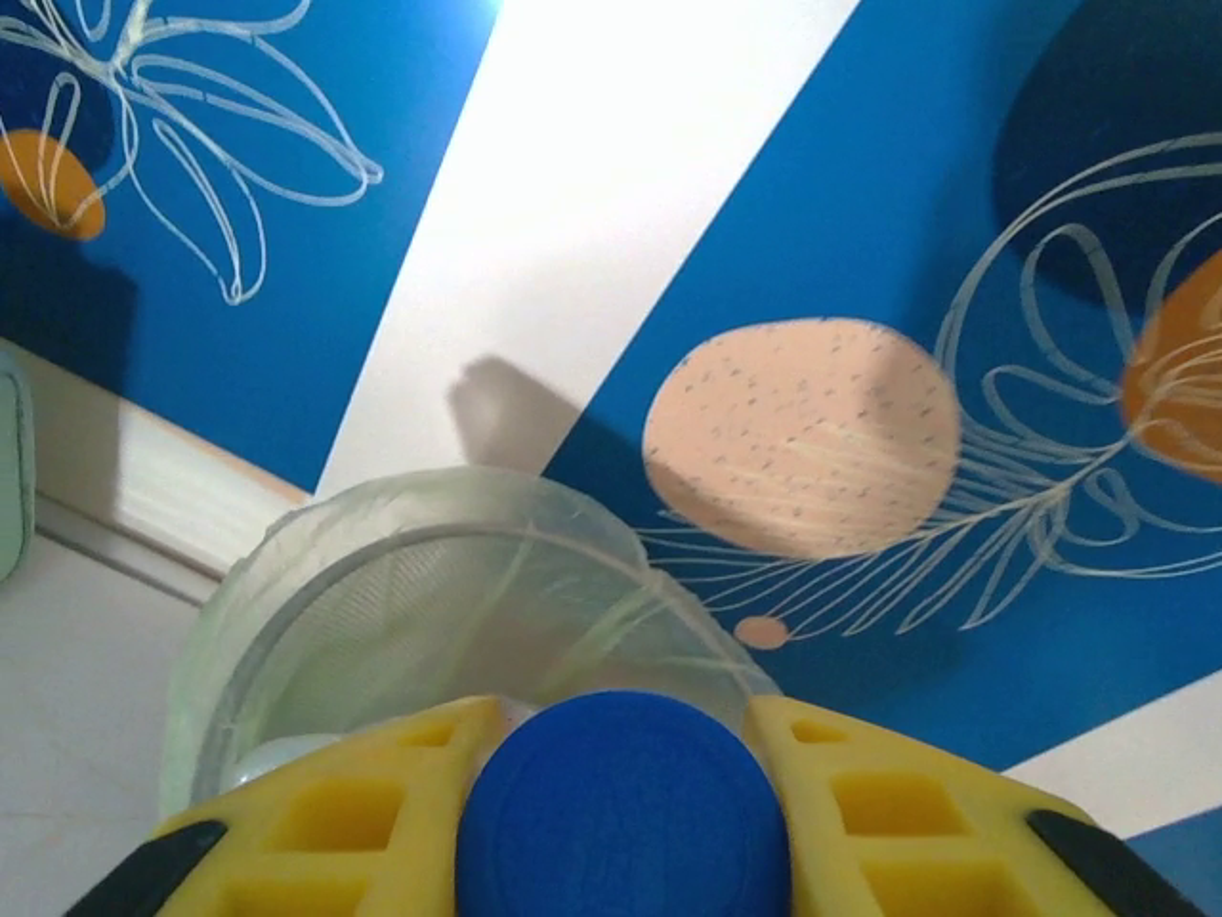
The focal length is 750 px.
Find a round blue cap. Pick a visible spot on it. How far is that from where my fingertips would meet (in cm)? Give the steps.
Where the fingertips would meet: at (624, 736), depth ≈ 9.4 cm
Round blue cap: at (621, 803), depth ≈ 6.8 cm
Ahead = object depth − fingertip depth = 6.8 − 9.4 = -2.6 cm
Right of the fingertips ≈ -0.1 cm
Down from the fingertips ≈ -0.4 cm
Total distance = √(ahead² + right² + down²) = √((-2.6)² + (-0.1)² + (-0.4)²) = 2.6 cm
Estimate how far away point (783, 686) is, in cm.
54.9
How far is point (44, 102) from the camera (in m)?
0.37
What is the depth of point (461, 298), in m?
0.40
